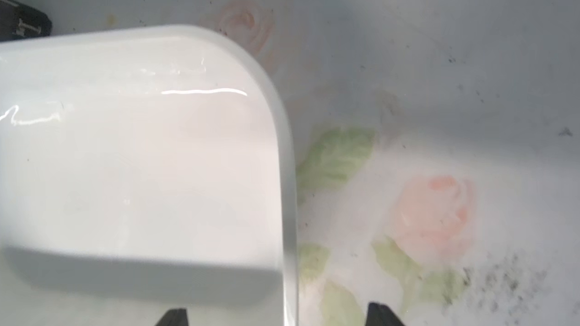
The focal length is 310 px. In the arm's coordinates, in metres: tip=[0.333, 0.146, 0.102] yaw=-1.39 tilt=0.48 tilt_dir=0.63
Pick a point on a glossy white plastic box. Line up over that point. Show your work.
Glossy white plastic box: at (74, 178)
Going straight down, the gripper lands at: (303, 229)
Error right in the picture ≈ -0.163 m
Error up in the picture ≈ 0.022 m
Picture right, in the arm's axes = (cos(yaw), sin(yaw)) = (cos(-1.39), sin(-1.39)) = (0.180, -0.984)
Picture up, in the arm's axes = (-sin(yaw), cos(yaw)) = (0.984, 0.180)
Move = error right · picture right + error up · picture up = -0.163 · (0.180, -0.984) + 0.022 · (0.984, 0.180) = (-0.008, 0.164) m
Target = tip + move = (0.333, 0.146) + (-0.008, 0.164) = (0.325, 0.310) m
Length of the move = √((-0.008)² + 0.164²) = 0.164 m
Lined up already (within 0.02 m)? 0.164 ≥ 0.02, so no
